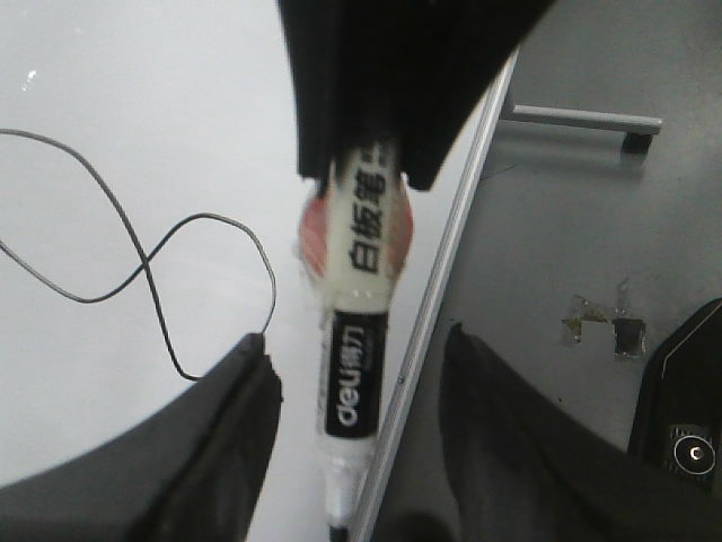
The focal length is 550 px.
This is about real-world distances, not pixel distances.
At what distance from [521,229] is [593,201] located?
0.159 meters

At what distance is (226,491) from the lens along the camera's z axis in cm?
8.4

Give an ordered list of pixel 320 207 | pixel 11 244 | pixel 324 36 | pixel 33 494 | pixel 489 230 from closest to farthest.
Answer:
pixel 33 494
pixel 324 36
pixel 320 207
pixel 11 244
pixel 489 230

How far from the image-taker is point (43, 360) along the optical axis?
0.889ft

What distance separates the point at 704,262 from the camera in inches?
40.57

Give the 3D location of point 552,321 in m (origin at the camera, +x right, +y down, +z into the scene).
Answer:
(0.365, 0.144, 1.065)

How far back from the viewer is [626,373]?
986 mm

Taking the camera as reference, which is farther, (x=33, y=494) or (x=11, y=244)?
(x=11, y=244)

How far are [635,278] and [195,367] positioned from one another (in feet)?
3.153

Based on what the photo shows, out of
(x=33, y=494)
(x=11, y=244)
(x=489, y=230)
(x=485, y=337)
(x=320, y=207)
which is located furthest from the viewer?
(x=489, y=230)

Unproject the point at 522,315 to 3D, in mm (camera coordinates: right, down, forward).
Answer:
(315, 136, 1086)

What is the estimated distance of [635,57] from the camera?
1328mm

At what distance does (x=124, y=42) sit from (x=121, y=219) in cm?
9.4

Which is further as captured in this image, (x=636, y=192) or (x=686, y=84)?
(x=686, y=84)

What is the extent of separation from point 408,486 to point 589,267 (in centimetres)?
54.1

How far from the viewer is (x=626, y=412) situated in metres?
0.959

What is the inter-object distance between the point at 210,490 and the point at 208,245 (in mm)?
255

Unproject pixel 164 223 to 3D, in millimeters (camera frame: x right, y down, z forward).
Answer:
(-109, -13, 307)

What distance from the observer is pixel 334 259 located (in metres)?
0.118

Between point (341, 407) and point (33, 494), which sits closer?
point (33, 494)

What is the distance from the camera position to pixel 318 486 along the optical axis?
0.362m

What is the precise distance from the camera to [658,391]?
2.845 feet

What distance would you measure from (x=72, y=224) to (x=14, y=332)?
0.189 feet
